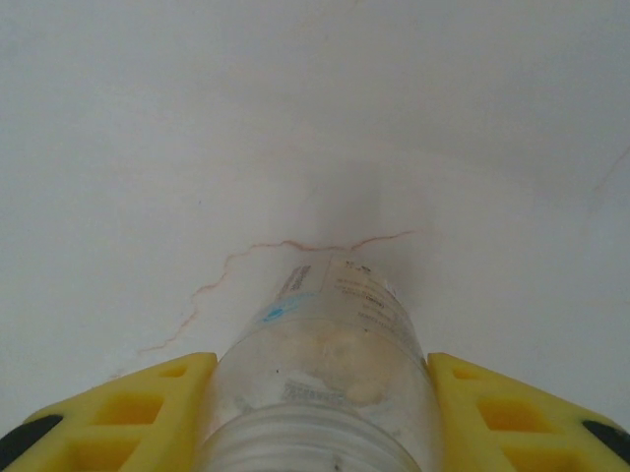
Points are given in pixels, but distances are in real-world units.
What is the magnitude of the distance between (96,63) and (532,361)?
20.7cm

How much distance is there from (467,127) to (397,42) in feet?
0.132

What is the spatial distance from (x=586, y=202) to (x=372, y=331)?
0.115 meters

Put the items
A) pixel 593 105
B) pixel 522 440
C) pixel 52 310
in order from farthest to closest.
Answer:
1. pixel 52 310
2. pixel 593 105
3. pixel 522 440

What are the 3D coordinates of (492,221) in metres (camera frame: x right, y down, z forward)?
(0.068, -0.005, 0.146)

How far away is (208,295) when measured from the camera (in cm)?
15.8

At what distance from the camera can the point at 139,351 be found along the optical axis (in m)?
0.163

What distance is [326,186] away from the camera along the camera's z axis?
14.9cm

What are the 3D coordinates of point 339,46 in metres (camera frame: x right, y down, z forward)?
(0.010, -0.070, 0.142)

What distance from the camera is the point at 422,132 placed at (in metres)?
0.144

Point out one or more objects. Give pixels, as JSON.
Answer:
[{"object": "clear pill bottle", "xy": [330, 335]}]

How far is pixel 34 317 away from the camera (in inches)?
6.47

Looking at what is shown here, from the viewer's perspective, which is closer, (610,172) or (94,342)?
(610,172)

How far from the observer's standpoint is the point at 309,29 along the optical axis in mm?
142

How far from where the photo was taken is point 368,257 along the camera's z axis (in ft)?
0.496

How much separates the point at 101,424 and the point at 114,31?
5.61 inches

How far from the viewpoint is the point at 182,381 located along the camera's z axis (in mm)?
77
